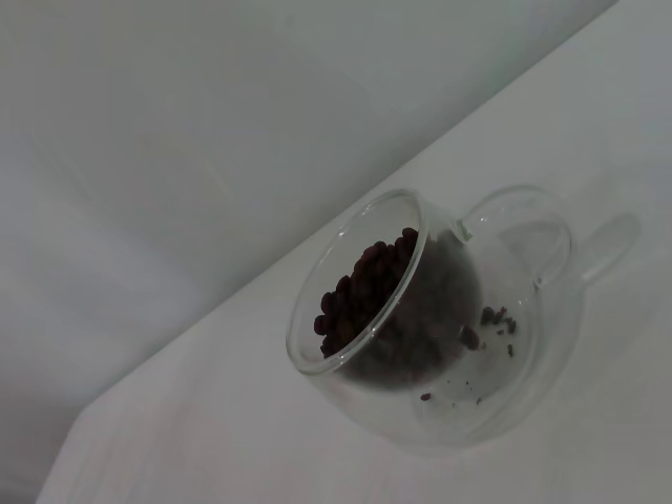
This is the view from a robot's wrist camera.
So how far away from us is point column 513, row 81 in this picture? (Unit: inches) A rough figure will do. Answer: about 16 inches
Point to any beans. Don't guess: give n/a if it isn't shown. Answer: column 369, row 294
